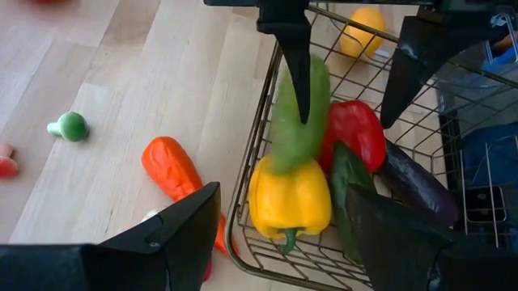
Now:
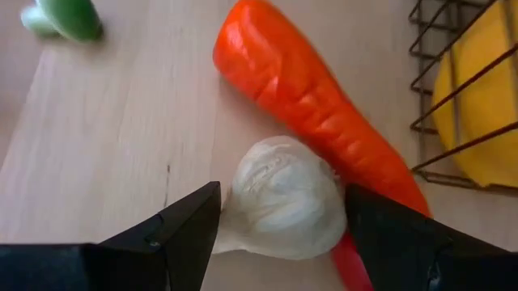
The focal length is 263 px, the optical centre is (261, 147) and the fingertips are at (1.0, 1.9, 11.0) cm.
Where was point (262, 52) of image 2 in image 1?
[162, 164]
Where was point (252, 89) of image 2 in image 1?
[157, 179]
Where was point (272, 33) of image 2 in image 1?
[169, 155]
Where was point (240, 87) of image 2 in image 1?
[152, 177]
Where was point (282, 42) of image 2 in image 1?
[172, 160]
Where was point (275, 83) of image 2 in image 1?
[165, 179]
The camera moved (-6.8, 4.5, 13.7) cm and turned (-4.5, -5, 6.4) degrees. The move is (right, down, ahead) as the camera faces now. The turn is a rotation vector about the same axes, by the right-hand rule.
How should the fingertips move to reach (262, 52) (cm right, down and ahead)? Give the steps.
In image 1: (162, 164)
Lens distortion: small
Without the rotation = (162, 164) rotated by (4.5, 5, -6.4) degrees = (189, 152)
Shift in y = 152 - 52 = 100 px
Pixels from centre = 152 - 147 = 5 px
Depth = (focal length · move down - pixels from centre · move ahead) / shift = (263 · 4.5 - 5 · 13.7) / 100 = (1183.5 - 68.5) / 100 = 1115 / 100 = 11.2 cm
Right of the camera = (x - centre x) · depth / focal length = (262 - 261) · 11.2 / 263 = 0.0 cm
Down from the camera = (y - centre y) · depth / focal length = (52 - 147) · 11.2 / 263 = -4.0 cm
Offset = (right, down, depth) - fingertips = (0.0, -4.0, 11.2) - (1.0, 1.9, 11.0) = (-1.0, -5.9, 0.2) cm
Between the fingers? no
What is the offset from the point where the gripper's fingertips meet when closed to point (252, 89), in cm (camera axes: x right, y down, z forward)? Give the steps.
In image 1: (157, 179)
Lens distortion: small
Without the rotation = (157, 179) rotated by (4.5, 5, -6.4) degrees = (186, 167)
Shift in y = 167 - 89 = 78 px
Pixels from centre = 167 - 147 = 20 px
Depth = (focal length · move down - pixels from centre · move ahead) / shift = (263 · 4.5 - 20 · 13.7) / 78 = (1183.5 - 274) / 78 = 909.5 / 78 = 11.7 cm
Right of the camera = (x - centre x) · depth / focal length = (252 - 261) · 11.7 / 263 = -0.4 cm
Down from the camera = (y - centre y) · depth / focal length = (89 - 147) · 11.7 / 263 = -2.6 cm
Offset = (right, down, depth) - fingertips = (-0.4, -2.6, 11.7) - (1.0, 1.9, 11.0) = (-1.4, -4.5, 0.7) cm
Between the fingers? no
